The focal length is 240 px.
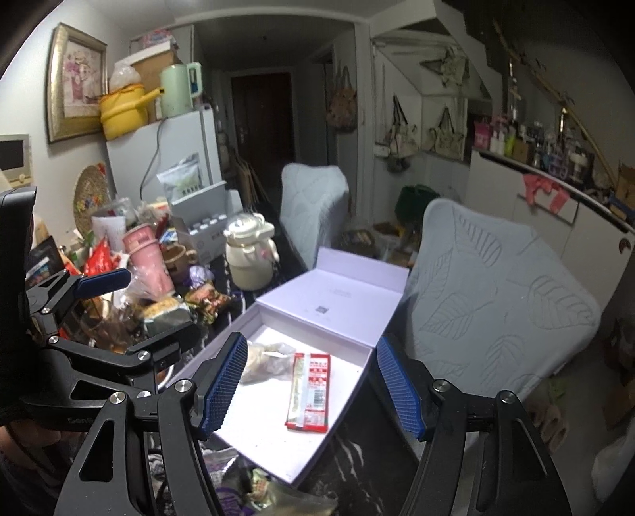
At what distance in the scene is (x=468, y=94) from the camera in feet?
5.163

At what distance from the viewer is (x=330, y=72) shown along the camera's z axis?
2.190m

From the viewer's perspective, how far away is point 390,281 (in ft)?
1.694

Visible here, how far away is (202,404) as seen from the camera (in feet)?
0.226

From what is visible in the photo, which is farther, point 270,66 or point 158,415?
point 270,66

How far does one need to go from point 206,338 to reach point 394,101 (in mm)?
2059

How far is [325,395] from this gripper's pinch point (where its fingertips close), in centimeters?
23.8

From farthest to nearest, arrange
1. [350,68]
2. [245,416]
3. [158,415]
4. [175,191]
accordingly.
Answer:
[350,68] > [175,191] > [245,416] > [158,415]

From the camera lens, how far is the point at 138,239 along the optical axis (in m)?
0.439

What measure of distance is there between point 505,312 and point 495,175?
1196 millimetres

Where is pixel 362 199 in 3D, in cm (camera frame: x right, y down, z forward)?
(42.3, -61.2, 198.8)

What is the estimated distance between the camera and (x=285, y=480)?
0.185 metres

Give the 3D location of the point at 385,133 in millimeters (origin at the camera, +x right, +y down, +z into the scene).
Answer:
(582, -1108, 1681)

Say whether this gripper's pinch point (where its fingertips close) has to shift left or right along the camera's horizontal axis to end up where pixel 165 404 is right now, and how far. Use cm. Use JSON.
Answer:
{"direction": "left", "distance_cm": 5.2}

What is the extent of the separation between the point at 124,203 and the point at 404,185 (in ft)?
6.331

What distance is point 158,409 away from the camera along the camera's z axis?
0.199ft

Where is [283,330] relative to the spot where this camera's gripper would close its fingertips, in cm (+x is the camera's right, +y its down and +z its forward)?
(-5.3, 7.0, 29.4)

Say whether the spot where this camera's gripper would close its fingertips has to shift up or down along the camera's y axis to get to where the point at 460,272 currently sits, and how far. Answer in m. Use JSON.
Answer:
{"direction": "up", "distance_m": 0.034}

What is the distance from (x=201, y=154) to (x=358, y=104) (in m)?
1.339

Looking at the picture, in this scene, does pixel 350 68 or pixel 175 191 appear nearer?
pixel 175 191

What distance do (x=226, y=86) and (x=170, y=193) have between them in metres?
3.324

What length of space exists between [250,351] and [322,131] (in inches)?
122.68

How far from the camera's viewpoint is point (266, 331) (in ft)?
1.430

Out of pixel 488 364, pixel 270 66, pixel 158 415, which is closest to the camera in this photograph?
pixel 158 415

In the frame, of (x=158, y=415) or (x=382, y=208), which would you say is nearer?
(x=158, y=415)

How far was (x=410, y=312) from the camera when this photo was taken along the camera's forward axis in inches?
21.10

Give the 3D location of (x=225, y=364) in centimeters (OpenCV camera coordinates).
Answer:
(-3.7, 3.9, 9.2)
